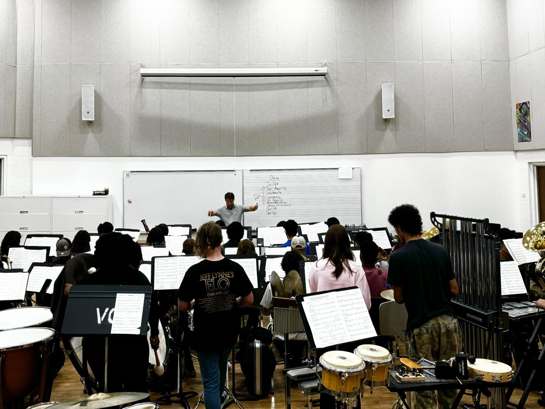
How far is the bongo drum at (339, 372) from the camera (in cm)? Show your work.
Endpoints: (342, 350), (342, 400)
Real size ~ 29.5 cm
Size in the image = 400 - 350 = 50 px
Focal length ~ 480 px
Distance from the camera = focal length * real size / size in the image = 480 * 29.5 / 50 = 283.2 cm
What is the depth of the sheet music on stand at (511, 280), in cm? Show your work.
Endpoints: (513, 261), (513, 294)
Real size ~ 32.4 cm
Size in the image = 294 - 261 = 33 px
Distance from the camera = focal length * real size / size in the image = 480 * 32.4 / 33 = 471.3 cm
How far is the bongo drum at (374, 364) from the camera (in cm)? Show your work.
Endpoints: (366, 344), (384, 384)
Real size ~ 27.3 cm
Size in the image = sqrt((384 - 366)**2 + (384 - 344)**2) = 44 px
Distance from the camera = focal length * real size / size in the image = 480 * 27.3 / 44 = 297.8 cm
